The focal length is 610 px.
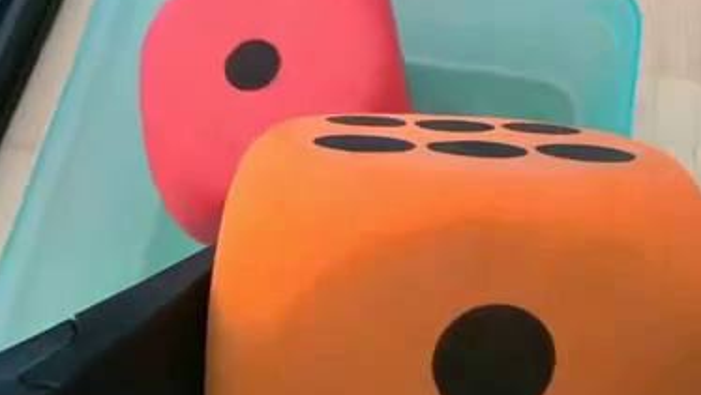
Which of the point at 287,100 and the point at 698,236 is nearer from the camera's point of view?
the point at 698,236

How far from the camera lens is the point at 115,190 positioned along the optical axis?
0.26 meters

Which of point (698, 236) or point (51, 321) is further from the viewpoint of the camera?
point (51, 321)

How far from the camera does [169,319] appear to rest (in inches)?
3.29

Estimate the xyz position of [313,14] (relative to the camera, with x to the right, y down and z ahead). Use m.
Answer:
(-0.010, -0.052, 0.170)

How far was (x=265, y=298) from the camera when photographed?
0.249ft

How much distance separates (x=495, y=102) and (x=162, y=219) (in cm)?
14.5

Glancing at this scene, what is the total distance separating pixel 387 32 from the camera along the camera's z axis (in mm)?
171

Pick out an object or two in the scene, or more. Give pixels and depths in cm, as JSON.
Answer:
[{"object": "teal tray", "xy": [611, 17], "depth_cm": 24.4}, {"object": "red die", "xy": [265, 73], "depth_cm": 16.7}, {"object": "orange die", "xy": [480, 298], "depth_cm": 7.4}]

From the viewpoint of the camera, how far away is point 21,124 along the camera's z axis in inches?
11.05

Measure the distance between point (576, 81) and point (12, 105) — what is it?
0.805 ft

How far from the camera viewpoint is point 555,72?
0.793 feet

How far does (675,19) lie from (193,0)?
194mm

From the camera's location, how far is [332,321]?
0.245 ft

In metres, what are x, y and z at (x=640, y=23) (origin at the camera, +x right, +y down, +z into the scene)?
(0.123, -0.074, 0.242)

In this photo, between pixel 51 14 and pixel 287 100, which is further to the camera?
pixel 51 14

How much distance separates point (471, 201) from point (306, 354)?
0.090 feet

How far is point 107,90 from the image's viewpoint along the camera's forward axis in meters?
0.28
